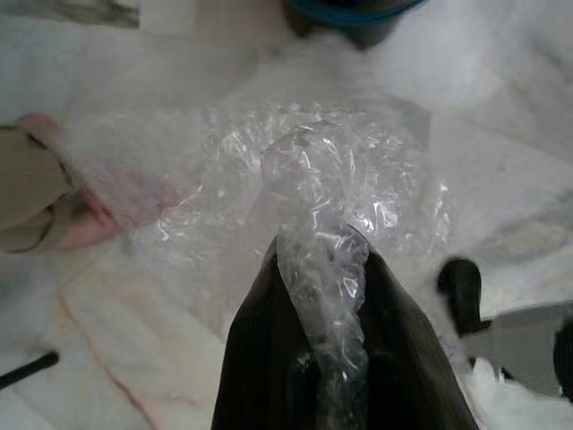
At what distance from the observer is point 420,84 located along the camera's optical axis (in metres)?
0.671

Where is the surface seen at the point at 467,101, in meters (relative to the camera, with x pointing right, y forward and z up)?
(0.328, 0.665, 0.204)

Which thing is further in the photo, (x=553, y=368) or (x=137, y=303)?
(x=137, y=303)

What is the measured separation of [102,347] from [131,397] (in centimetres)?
10.6

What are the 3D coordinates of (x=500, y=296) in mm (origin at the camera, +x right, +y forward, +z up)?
(374, 638, -146)

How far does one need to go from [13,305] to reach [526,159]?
0.985 m

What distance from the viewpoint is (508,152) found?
0.653 metres

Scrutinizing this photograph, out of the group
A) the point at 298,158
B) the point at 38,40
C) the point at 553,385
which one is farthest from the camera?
the point at 38,40

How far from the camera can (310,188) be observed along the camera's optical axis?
0.281ft

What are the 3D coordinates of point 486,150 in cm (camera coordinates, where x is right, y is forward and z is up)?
(35.7, 65.4, 11.2)

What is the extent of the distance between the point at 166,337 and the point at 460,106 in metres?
0.683

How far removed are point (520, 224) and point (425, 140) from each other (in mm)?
223

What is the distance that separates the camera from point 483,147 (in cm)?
65.5

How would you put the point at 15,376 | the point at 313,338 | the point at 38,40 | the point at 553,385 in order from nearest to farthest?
the point at 313,338
the point at 553,385
the point at 15,376
the point at 38,40

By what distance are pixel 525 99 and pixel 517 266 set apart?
0.994 feet

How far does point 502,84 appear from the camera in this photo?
66.5 centimetres

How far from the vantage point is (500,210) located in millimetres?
644

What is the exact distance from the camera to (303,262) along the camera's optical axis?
6.8 centimetres

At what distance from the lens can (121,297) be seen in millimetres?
665

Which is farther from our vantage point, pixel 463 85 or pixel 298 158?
pixel 463 85

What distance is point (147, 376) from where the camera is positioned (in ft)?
2.181

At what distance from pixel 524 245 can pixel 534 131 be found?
20.9 centimetres

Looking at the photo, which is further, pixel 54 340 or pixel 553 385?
pixel 54 340
